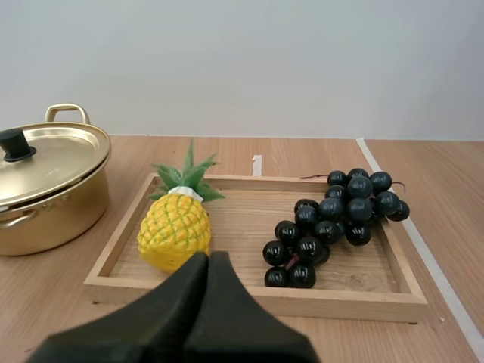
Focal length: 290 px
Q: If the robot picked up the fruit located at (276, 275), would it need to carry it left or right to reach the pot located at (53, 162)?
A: left
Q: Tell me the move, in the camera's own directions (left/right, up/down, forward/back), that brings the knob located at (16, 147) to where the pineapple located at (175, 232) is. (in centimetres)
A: right: 16.8 / down: 7.3 / back: 5.6
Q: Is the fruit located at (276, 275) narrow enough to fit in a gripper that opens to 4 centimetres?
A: yes
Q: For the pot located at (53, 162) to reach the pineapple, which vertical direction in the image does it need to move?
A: down
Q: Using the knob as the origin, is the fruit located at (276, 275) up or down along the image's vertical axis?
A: down
